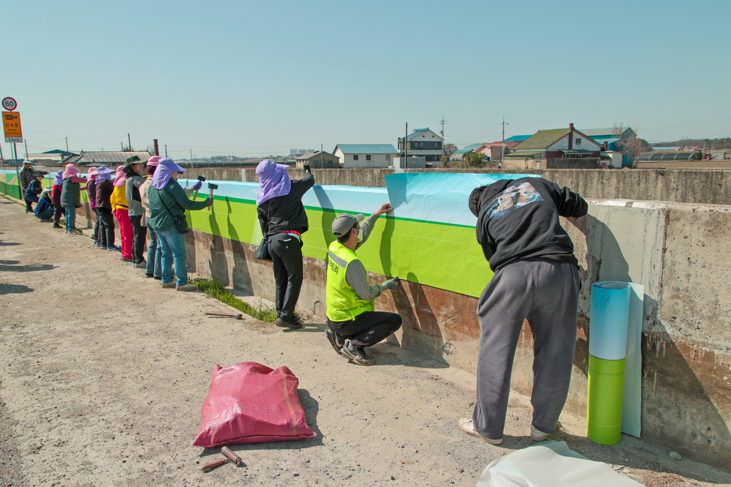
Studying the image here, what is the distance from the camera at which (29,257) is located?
883 centimetres

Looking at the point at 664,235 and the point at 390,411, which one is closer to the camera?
the point at 664,235

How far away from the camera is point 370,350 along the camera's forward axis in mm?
4246

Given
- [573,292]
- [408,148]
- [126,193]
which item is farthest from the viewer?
[408,148]

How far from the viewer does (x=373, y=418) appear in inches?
120

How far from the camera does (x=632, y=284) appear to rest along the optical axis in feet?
8.86

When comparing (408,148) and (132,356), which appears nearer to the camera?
(132,356)

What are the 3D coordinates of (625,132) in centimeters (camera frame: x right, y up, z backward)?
(3455, 1474, -6119)

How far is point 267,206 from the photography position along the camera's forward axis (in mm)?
4984

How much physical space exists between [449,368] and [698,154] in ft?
208

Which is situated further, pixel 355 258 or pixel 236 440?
pixel 355 258

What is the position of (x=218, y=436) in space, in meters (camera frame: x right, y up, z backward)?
(-0.87, -1.14, -2.71)

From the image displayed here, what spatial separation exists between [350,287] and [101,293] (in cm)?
426

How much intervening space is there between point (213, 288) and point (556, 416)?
5.12 m

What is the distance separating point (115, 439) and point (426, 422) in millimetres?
1970

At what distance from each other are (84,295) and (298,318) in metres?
3.22

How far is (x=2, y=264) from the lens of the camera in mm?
8234

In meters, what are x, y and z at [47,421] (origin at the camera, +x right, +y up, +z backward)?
(-2.16, -1.20, -3.12)

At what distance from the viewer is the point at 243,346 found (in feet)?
14.5

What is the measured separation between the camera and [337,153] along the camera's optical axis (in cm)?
7000

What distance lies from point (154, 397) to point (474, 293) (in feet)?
8.27

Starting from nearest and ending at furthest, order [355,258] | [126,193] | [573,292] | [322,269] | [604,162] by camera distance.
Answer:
[573,292]
[355,258]
[322,269]
[126,193]
[604,162]

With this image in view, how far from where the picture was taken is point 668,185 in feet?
15.7
